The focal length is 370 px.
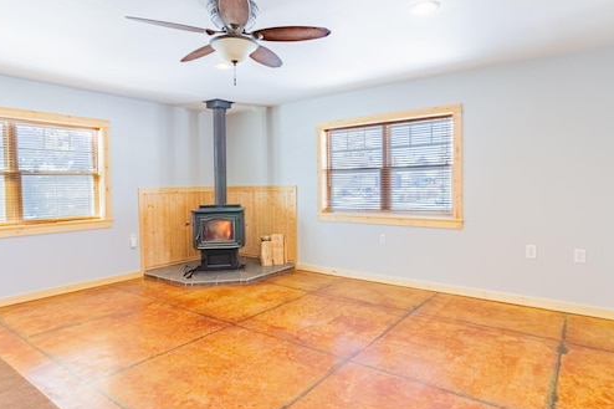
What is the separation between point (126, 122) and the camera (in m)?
5.06

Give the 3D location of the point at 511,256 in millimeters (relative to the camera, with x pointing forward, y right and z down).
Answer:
(3823, 2119, 539)

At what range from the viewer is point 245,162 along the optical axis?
622 centimetres

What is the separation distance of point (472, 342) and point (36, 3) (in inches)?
155

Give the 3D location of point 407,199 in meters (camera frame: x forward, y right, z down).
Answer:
(4.60, 1.25, -0.06)

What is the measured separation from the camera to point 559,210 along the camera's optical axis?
3.55 m

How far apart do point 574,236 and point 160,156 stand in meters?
5.22

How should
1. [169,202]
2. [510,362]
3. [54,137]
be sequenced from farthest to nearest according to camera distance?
[169,202]
[54,137]
[510,362]

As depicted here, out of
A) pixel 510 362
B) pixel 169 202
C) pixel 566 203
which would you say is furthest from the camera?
pixel 169 202

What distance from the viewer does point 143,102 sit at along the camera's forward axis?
17.2ft

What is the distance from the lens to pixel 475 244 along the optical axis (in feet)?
13.2

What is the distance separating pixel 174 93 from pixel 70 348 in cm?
326

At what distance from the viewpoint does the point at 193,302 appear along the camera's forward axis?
13.2 ft

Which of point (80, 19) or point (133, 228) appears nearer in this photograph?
point (80, 19)

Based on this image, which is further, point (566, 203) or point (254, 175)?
point (254, 175)

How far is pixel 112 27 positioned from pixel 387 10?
6.73 ft

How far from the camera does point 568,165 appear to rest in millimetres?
3489

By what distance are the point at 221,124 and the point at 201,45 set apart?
2.17 metres

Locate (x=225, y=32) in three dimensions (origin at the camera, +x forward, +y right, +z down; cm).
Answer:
(235, -52, -110)

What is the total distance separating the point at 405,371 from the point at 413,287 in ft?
6.77

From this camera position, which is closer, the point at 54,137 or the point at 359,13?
the point at 359,13

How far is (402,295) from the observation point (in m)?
4.18

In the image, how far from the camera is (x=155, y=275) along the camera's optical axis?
197 inches
